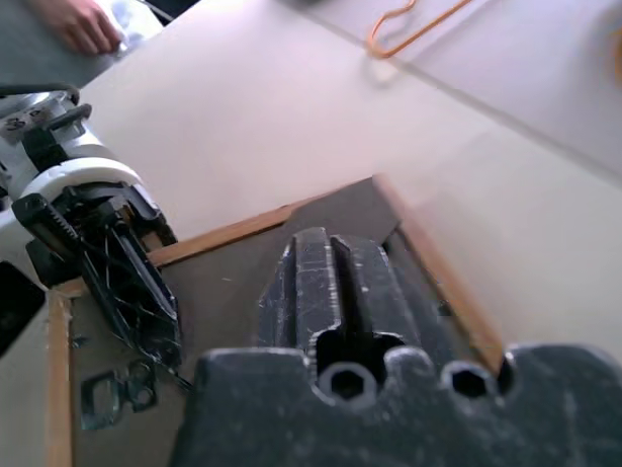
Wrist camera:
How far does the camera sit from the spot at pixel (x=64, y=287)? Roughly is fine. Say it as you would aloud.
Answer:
Seventeen centimetres
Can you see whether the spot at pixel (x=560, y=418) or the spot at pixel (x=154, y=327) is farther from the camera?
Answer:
The spot at pixel (x=154, y=327)
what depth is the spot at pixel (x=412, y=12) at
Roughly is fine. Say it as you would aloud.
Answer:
Thirty-one centimetres
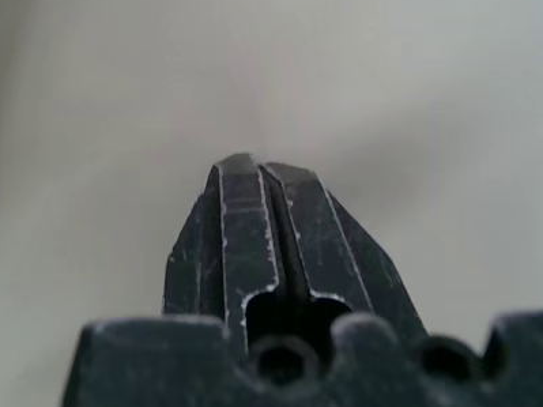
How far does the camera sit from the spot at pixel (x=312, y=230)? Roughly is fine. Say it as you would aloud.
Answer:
Seven centimetres
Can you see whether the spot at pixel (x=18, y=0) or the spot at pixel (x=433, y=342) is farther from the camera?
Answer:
The spot at pixel (x=18, y=0)
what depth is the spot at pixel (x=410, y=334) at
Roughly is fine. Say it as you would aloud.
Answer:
Six centimetres
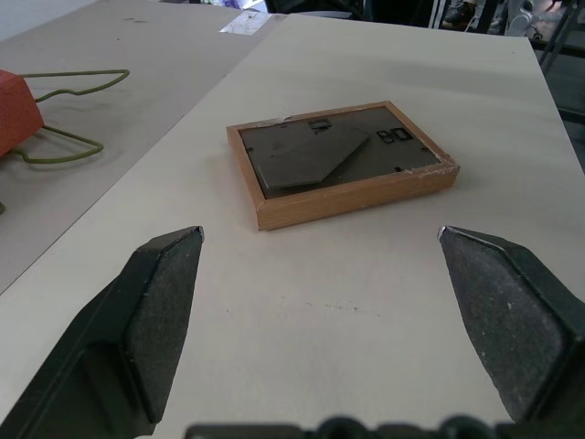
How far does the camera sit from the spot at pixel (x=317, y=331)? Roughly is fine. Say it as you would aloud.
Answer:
Twenty centimetres
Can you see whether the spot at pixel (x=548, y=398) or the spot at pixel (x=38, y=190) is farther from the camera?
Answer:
The spot at pixel (x=38, y=190)
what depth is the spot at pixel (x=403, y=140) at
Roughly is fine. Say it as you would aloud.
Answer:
Thirty centimetres
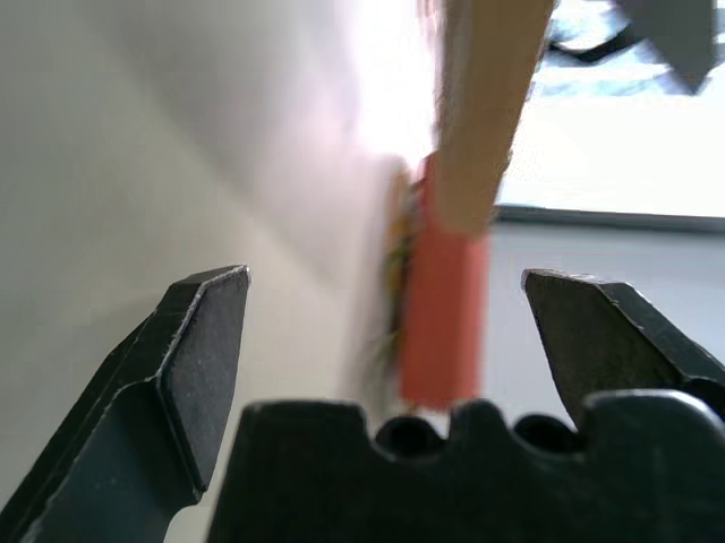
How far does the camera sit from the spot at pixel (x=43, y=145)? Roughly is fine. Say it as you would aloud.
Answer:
Eight centimetres
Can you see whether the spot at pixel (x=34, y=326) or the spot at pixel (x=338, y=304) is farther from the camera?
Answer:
The spot at pixel (x=338, y=304)
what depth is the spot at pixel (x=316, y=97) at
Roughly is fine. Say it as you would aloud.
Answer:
Twenty centimetres
